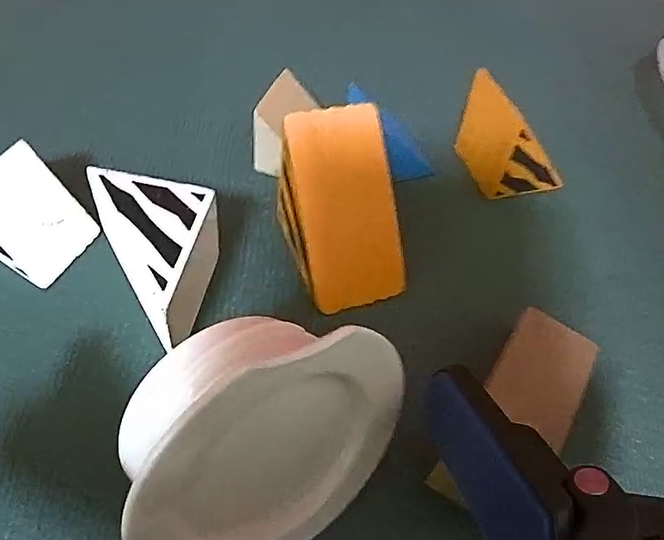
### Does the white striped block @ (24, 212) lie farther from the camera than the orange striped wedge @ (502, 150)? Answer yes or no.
no

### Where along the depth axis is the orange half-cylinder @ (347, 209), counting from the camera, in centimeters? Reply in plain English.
The orange half-cylinder @ (347, 209) sits 15.4 centimeters from the camera.

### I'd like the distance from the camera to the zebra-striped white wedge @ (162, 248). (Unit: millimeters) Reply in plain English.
Looking through the camera, the zebra-striped white wedge @ (162, 248) is about 128 millimeters away.

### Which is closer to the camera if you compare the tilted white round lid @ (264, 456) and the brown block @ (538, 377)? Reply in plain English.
In the comparison between the tilted white round lid @ (264, 456) and the brown block @ (538, 377), the closer to the camera is the tilted white round lid.

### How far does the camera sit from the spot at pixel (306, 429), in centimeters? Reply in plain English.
The range from the camera to the spot at pixel (306, 429) is 9.8 centimeters.

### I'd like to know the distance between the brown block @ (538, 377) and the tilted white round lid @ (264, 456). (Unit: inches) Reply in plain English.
The distance of the brown block @ (538, 377) from the tilted white round lid @ (264, 456) is about 3.3 inches.

